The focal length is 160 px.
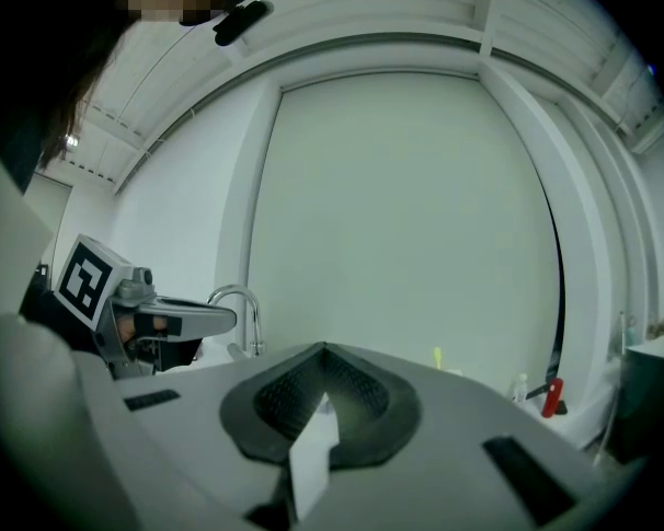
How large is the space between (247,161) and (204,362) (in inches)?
34.43

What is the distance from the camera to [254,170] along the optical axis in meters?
0.74

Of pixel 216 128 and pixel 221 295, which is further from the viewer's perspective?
pixel 216 128

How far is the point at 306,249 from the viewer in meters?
0.65

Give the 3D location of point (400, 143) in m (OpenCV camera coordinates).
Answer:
(0.313, -0.560, 0.627)

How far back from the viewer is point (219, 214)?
591mm

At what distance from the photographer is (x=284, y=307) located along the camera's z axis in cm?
63.0

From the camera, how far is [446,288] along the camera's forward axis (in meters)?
0.52

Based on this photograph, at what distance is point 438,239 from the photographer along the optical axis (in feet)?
1.79

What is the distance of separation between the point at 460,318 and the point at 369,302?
0.34m

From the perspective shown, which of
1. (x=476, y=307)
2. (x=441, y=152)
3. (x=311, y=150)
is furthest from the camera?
(x=311, y=150)

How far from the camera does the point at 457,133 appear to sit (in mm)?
570

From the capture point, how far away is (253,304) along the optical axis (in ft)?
1.25

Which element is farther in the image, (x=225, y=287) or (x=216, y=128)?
(x=216, y=128)

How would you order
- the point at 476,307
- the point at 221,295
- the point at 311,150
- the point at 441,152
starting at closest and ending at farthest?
the point at 221,295, the point at 476,307, the point at 441,152, the point at 311,150

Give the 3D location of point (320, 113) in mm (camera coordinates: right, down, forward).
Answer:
(-69, -890, 763)

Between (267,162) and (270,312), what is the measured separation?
0.76 m

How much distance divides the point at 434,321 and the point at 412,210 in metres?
0.42

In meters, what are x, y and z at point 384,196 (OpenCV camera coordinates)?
(0.206, -0.274, 0.610)

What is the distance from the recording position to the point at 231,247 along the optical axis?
630 mm

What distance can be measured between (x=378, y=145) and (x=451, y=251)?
566 mm

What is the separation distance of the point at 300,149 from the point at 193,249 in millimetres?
706

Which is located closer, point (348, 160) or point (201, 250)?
point (201, 250)
